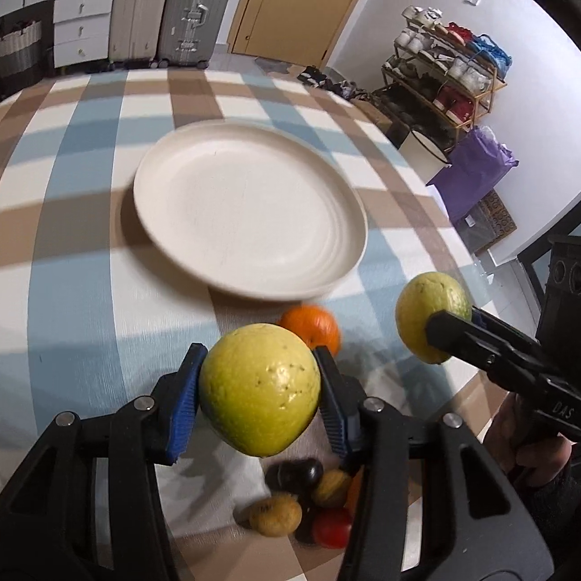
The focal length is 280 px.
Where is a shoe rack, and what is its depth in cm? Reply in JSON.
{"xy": [441, 76], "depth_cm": 98.6}
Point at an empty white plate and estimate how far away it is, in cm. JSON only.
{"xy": [248, 210], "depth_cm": 23.1}
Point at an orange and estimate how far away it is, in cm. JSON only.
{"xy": [311, 328], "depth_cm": 15.9}
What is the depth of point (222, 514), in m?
0.119
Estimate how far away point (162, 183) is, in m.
0.211
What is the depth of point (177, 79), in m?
0.337
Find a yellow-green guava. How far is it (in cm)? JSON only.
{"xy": [260, 392], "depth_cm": 8.2}
